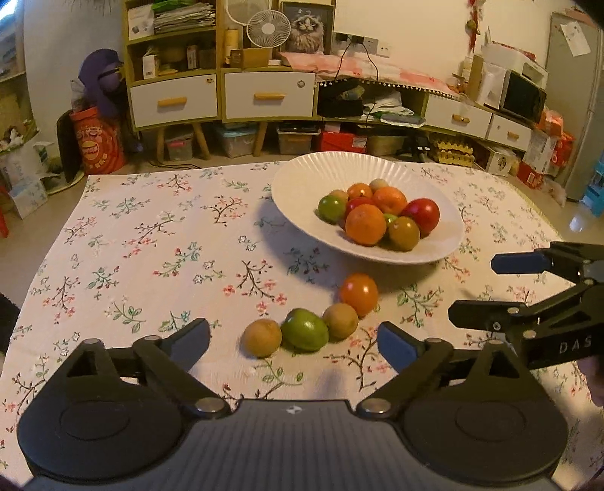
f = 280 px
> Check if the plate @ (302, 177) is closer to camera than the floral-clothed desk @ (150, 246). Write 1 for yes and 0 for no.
0
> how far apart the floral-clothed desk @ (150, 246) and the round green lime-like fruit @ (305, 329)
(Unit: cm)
Straight line: 18.1 cm.
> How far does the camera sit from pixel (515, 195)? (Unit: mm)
Roughly 415 mm.
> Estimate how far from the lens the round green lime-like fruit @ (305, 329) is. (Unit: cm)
Maybe 18.7 cm.
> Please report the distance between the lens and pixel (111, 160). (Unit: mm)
I'd estimate 1046 mm.
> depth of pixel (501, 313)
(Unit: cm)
Depth: 12.2 cm.
